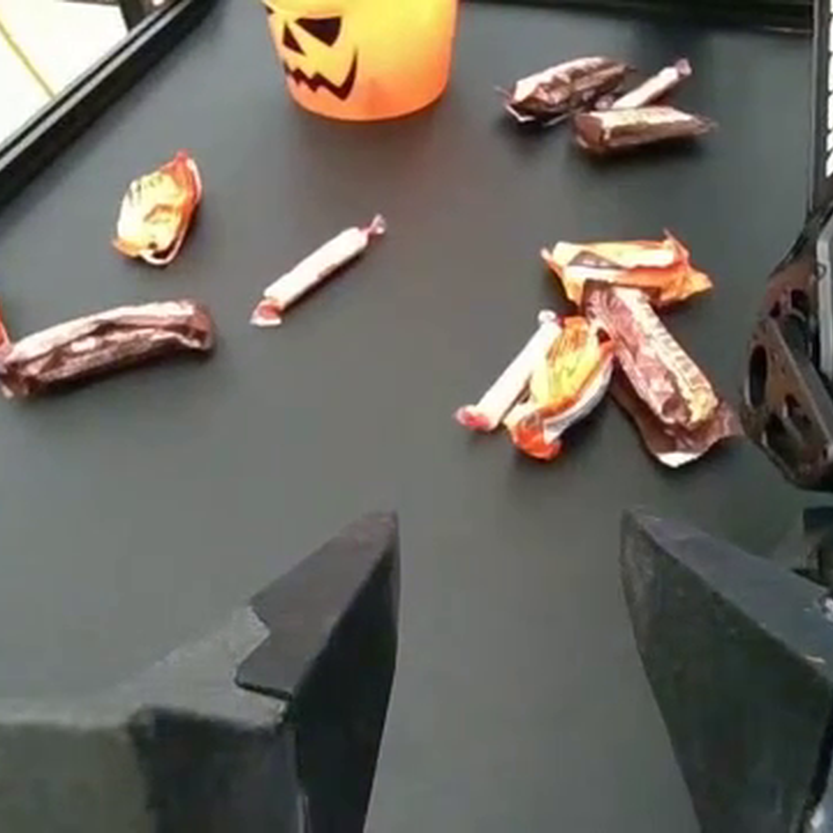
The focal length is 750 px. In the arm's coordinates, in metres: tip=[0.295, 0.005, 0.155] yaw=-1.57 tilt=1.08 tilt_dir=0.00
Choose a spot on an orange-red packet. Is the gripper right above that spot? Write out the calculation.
Orange-red packet: pixel (163, 197)
Spot straight below the gripper: below the picture
Gap right in the picture ≈ -0.162 m
Gap up in the picture ≈ 0.306 m
Picture right, in the arm's axes = (cos(yaw), sin(yaw)) = (cos(-1.57), sin(-1.57)) = (0.001, -1.000)
Picture up, in the arm's axes = (-sin(yaw), cos(yaw)) = (1.000, 0.001)
Move = gap right * picture right + gap up * picture up = -0.162 * (0.001, -1.000) + 0.306 * (1.000, 0.001) = (0.306, 0.162) m
New position = tip + move = (0.295, 0.005) + (0.306, 0.162) = (0.601, 0.167) m
Length of the move = sqrt(0.306^2 + 0.162^2) = 0.346 m
Lined up (within 0.02 m)? 0.346 >= 0.02, so no
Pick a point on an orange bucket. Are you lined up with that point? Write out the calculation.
Orange bucket: pixel (364, 49)
Spot straight below the gripper: below the picture
Gap right in the picture ≈ -0.056 m
Gap up in the picture ≈ 0.411 m
Picture right, in the arm's axes = (cos(yaw), sin(yaw)) = (cos(-1.57), sin(-1.57)) = (0.001, -1.000)
Picture up, in the arm's axes = (-sin(yaw), cos(yaw)) = (1.000, 0.001)
Move = gap right * picture right + gap up * picture up = -0.056 * (0.001, -1.000) + 0.411 * (1.000, 0.001) = (0.411, 0.056) m
New position = tip + move = (0.295, 0.005) + (0.411, 0.056) = (0.706, 0.061) m
Length of the move = sqrt(0.411^2 + 0.056^2) = 0.415 m
Lined up (within 0.02 m)? 0.415 >= 0.02, so no
